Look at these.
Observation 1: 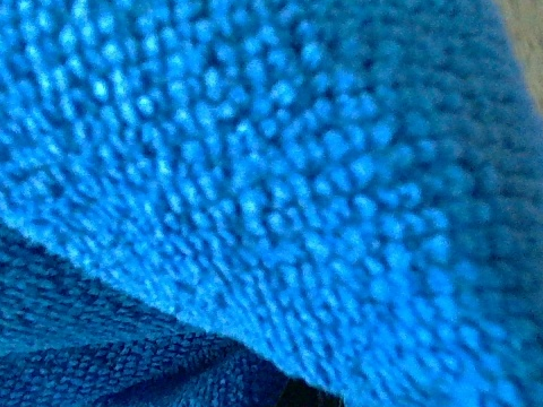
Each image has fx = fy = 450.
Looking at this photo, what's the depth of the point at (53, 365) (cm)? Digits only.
8.7

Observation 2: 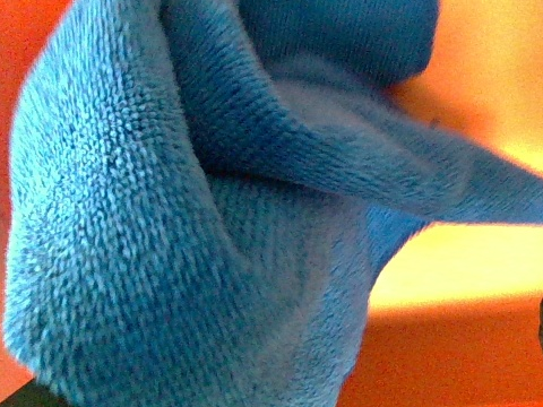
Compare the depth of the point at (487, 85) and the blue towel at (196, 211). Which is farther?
point at (487, 85)

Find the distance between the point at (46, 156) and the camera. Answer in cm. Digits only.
7.6

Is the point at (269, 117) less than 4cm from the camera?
No.

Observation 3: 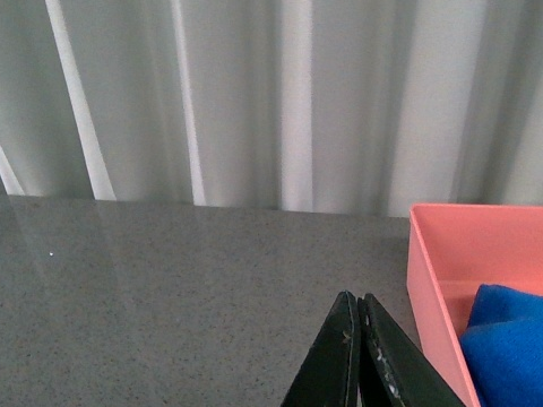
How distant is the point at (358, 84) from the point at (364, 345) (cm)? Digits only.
55.5

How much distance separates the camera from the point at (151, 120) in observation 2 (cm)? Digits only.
7.3

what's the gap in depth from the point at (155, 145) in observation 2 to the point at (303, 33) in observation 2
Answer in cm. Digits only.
10.9

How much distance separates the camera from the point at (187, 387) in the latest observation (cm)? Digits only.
41.9

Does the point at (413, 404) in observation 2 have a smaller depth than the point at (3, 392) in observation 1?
No.

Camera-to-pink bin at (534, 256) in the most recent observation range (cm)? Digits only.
50.7

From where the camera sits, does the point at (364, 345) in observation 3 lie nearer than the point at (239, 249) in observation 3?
Yes.

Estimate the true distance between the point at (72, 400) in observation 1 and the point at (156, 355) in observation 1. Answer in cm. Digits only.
1.9

